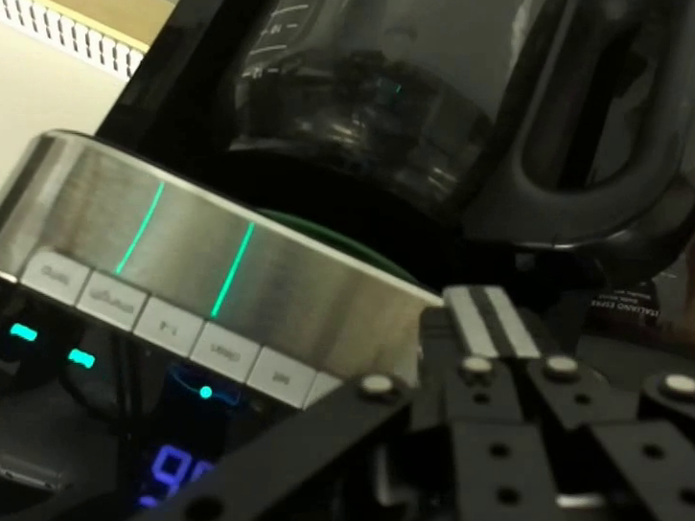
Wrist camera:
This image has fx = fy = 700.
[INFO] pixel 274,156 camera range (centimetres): 24.1
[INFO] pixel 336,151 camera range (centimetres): 23.8
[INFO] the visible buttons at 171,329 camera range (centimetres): 18.2
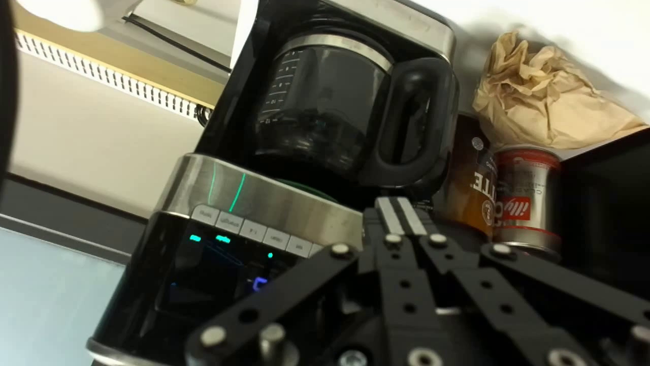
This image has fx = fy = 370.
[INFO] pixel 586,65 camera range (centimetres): 35.6
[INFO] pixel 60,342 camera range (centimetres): 58.1
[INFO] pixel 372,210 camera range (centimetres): 16.7
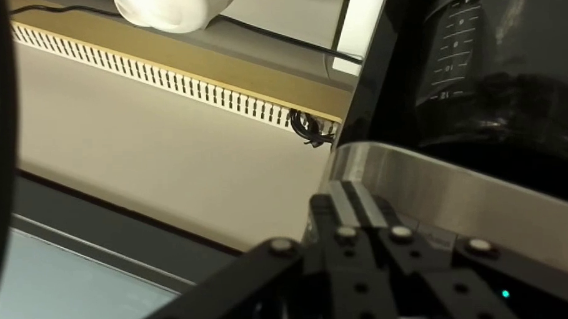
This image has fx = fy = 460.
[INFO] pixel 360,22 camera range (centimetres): 49.0
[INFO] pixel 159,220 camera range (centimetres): 64.6
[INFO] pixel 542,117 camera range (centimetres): 27.2
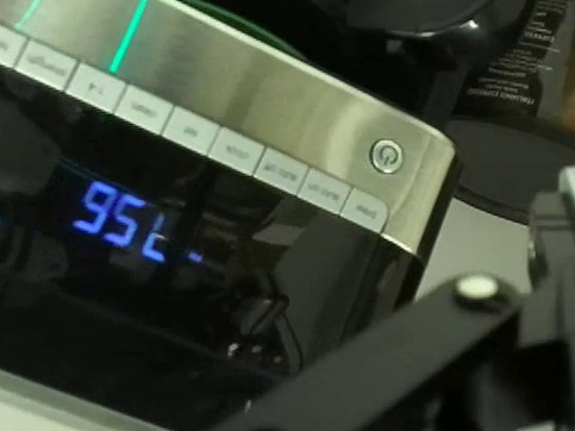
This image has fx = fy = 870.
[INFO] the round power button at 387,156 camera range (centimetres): 30.4
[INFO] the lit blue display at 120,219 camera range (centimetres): 28.7
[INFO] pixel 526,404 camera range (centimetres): 12.2
